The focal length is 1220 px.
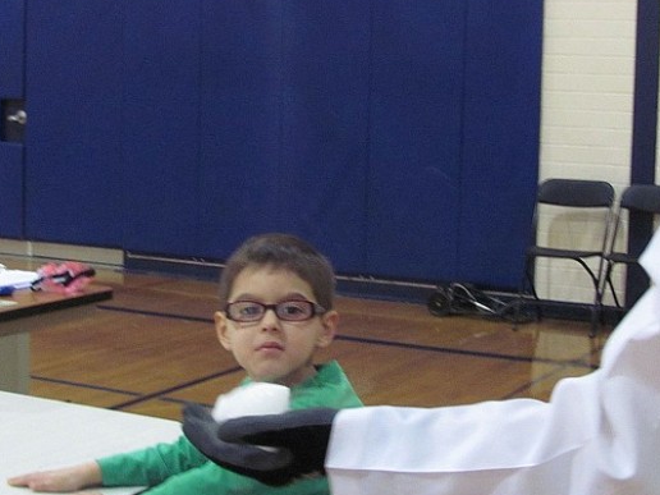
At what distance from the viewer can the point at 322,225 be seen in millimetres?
8616

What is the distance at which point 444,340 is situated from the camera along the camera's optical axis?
7.07 m

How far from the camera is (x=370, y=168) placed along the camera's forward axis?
331 inches

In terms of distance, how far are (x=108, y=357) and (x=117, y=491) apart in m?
4.48

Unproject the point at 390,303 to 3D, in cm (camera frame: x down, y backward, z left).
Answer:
(38, -836, -42)

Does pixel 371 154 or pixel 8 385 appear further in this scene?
pixel 371 154

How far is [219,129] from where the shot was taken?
8933mm

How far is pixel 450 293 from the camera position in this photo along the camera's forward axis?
26.2 feet

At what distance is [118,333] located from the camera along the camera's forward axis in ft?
23.3

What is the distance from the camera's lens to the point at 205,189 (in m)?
9.02

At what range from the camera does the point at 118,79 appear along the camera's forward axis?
9303 millimetres

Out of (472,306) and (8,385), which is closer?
(8,385)

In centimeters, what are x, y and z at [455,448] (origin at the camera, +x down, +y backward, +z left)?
(18, -108, -11)

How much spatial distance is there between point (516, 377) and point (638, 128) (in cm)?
225

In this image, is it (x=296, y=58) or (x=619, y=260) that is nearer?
(x=619, y=260)

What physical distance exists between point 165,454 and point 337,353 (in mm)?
4634

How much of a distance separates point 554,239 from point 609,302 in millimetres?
533

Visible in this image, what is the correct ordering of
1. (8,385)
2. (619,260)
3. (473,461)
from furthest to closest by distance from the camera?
1. (619,260)
2. (8,385)
3. (473,461)

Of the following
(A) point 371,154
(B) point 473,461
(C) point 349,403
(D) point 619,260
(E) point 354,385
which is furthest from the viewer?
(A) point 371,154

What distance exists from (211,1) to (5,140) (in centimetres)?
236

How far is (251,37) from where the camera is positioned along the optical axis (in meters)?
8.73

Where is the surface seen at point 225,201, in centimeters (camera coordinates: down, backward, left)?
(-34, -894, 76)

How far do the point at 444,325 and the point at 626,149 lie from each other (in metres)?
1.61
